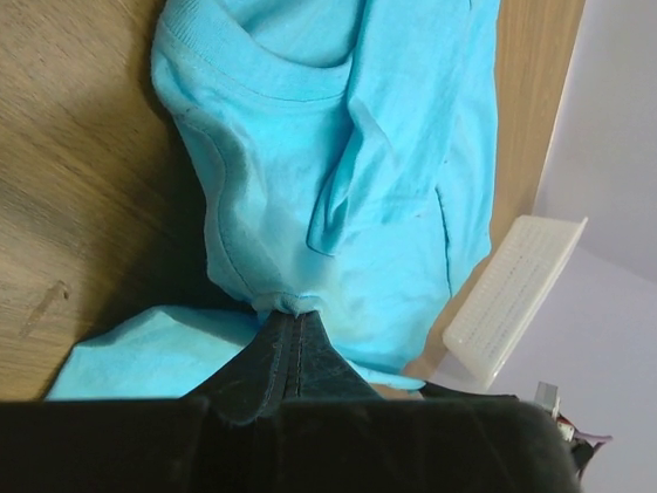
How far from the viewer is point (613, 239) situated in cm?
92.3

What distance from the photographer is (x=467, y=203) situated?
513mm

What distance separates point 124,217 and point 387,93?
157mm

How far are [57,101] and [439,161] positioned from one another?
26.4 centimetres

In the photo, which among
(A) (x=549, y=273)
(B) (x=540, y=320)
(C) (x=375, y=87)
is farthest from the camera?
(B) (x=540, y=320)

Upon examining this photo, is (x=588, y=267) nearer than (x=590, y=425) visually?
No

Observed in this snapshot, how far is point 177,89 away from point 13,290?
0.087 meters

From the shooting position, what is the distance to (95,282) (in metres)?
0.174

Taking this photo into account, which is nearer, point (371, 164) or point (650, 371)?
point (371, 164)

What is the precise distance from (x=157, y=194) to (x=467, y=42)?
23.5 cm

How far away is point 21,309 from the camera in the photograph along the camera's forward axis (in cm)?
15.4

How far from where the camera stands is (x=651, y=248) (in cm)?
86.6

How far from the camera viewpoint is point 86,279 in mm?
170

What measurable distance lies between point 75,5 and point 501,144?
492 millimetres

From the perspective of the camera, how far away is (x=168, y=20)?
14.1 centimetres

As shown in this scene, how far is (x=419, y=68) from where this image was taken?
27.1cm

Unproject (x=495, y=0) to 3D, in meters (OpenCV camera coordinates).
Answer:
(0.112, -0.164, 0.314)

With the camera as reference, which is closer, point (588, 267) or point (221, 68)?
point (221, 68)

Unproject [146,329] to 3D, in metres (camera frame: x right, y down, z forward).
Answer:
(-0.080, 0.037, 0.198)

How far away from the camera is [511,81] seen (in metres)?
0.457

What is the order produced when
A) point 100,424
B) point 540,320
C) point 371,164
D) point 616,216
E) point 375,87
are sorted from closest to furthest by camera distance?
point 100,424, point 375,87, point 371,164, point 616,216, point 540,320

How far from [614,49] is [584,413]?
0.673 meters

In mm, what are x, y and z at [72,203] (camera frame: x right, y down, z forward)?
(-86, -15, 151)
